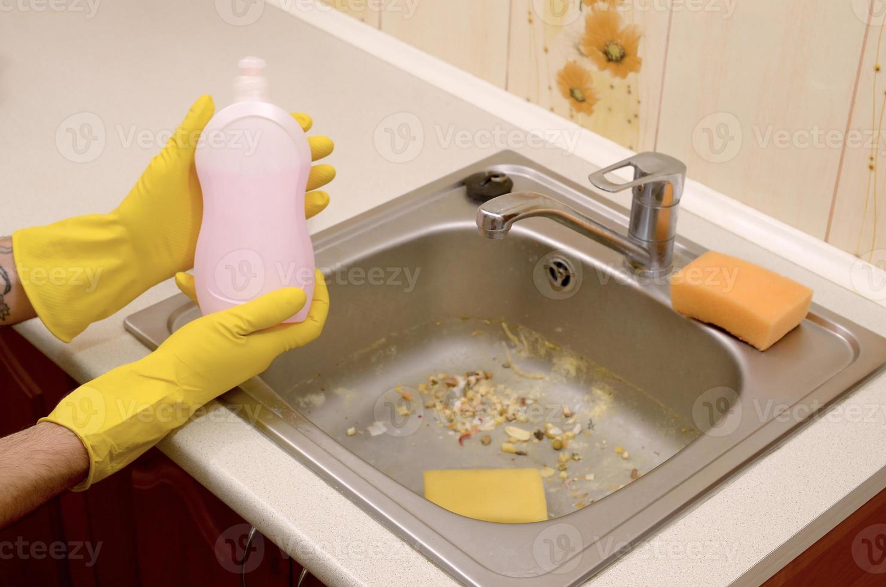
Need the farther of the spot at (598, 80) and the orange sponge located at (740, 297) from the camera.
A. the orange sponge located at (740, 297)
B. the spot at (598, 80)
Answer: B. the spot at (598, 80)
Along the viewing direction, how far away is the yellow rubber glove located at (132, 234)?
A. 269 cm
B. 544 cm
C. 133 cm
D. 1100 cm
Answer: C. 133 cm
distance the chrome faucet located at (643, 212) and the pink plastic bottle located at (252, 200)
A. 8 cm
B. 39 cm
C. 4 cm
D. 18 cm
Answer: B. 39 cm
